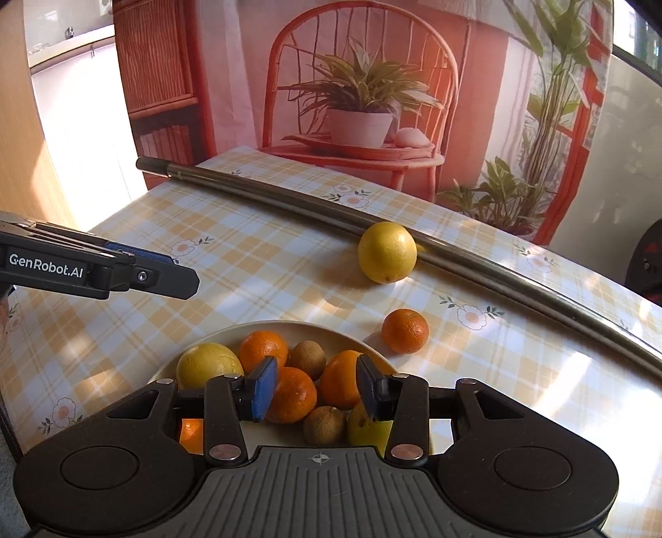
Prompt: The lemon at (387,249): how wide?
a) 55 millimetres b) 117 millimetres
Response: a

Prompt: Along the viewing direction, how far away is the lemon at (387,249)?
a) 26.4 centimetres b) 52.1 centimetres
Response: a

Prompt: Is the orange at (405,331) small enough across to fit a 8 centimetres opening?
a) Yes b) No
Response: a

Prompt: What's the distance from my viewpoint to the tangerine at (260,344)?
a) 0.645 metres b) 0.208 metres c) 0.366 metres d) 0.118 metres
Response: b

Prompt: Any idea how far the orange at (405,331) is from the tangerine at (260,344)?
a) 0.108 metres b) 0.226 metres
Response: a

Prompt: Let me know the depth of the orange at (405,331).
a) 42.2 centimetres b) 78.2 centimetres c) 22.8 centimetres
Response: c

